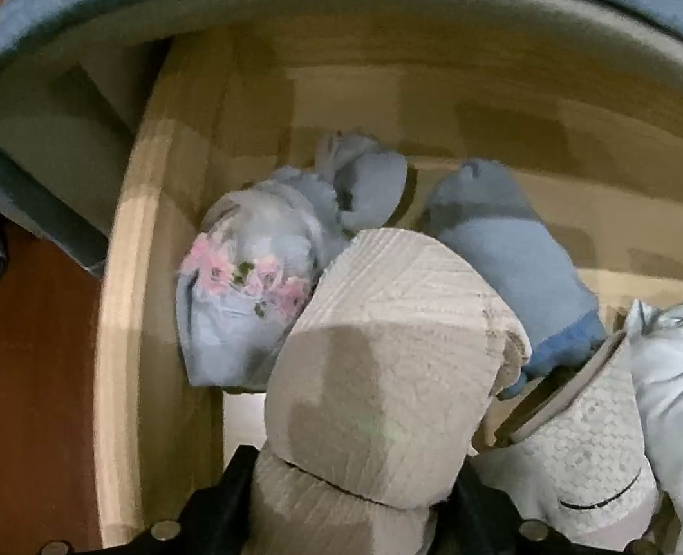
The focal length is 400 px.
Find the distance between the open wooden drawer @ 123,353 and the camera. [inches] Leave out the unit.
3.8
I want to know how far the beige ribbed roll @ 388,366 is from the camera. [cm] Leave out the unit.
8.8
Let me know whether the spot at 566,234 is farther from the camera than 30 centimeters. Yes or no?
No.
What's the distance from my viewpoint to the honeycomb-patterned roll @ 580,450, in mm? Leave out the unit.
112
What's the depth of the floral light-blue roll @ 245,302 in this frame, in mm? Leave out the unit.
120
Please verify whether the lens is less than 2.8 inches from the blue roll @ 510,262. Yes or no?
No.
